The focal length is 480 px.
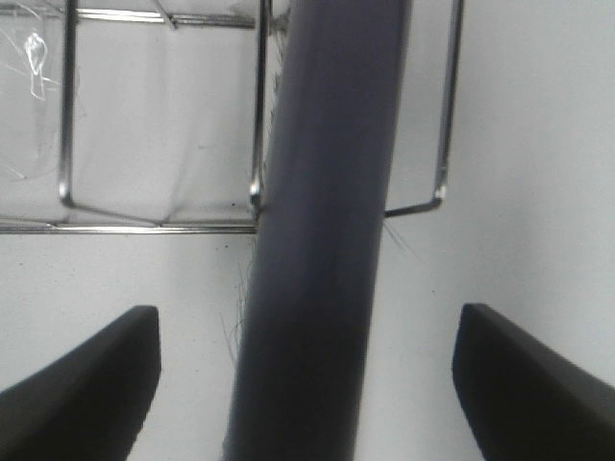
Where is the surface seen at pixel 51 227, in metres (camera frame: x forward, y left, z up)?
(0.198, 0.105, -0.005)

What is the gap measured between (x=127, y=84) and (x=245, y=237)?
79 mm

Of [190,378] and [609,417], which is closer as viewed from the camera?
[609,417]

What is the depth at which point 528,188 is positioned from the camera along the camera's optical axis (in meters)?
0.217

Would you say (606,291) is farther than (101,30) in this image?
Yes

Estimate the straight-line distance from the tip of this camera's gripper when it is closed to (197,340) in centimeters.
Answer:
10.0

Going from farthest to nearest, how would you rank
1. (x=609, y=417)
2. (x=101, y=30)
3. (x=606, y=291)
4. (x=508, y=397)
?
(x=606, y=291)
(x=101, y=30)
(x=508, y=397)
(x=609, y=417)

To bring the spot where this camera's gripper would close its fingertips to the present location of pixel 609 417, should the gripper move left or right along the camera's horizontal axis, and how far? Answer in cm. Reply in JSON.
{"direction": "right", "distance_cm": 4.5}

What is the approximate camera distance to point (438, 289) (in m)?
0.215

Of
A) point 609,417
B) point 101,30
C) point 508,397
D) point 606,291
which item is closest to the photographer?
point 609,417

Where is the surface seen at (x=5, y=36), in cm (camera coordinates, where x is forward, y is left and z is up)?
(19.3, 12.0, 7.0)

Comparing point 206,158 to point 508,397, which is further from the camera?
point 206,158

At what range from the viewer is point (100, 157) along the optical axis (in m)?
0.200

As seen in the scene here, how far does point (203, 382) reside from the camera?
207 mm

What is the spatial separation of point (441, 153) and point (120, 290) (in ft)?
0.492

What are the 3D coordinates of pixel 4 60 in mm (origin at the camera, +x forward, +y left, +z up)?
(193, 121, 61)

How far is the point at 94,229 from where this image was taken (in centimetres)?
20.0

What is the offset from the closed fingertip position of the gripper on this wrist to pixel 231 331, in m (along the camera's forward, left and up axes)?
(0.087, 0.033, -0.020)

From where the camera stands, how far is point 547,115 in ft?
0.709

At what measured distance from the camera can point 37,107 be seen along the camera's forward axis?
0.196 metres

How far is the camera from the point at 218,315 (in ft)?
0.678

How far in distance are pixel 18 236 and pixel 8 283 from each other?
0.020m

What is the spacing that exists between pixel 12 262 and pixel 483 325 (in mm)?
183

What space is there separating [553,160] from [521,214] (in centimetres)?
2.8

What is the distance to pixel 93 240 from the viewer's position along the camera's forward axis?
201 millimetres

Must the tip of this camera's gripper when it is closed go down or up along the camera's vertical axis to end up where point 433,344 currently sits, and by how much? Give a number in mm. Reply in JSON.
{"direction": "down", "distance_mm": 27}

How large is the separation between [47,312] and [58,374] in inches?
5.19
